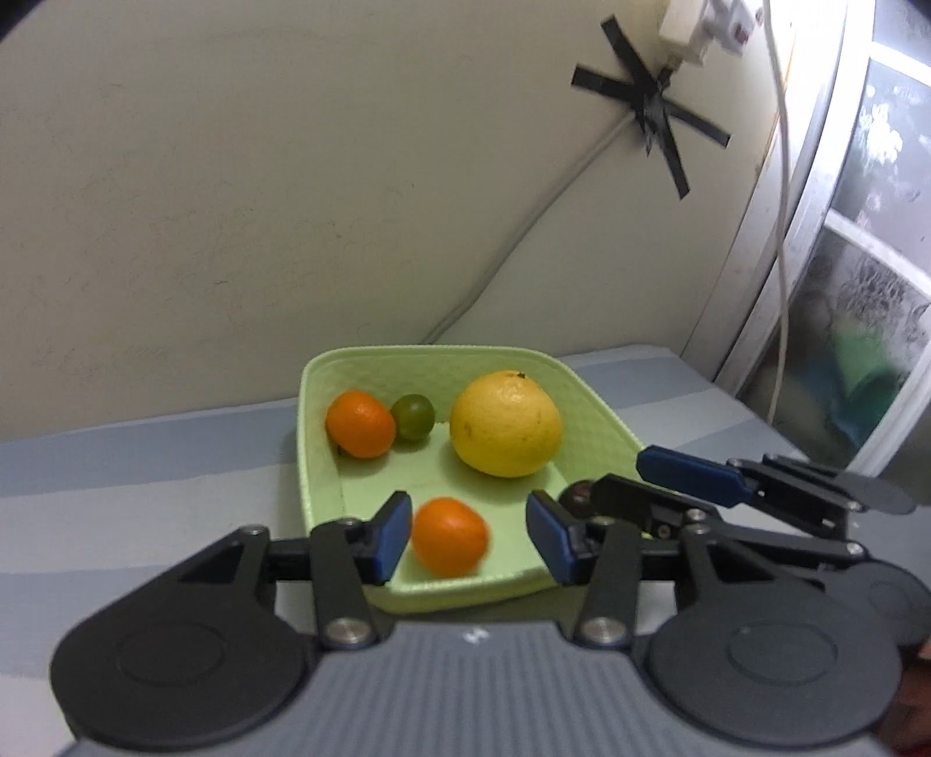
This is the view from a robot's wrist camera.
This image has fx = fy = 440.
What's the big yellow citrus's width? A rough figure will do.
I'd estimate 6 cm.
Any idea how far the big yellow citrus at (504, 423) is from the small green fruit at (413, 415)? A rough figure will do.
That's roughly 6 cm.
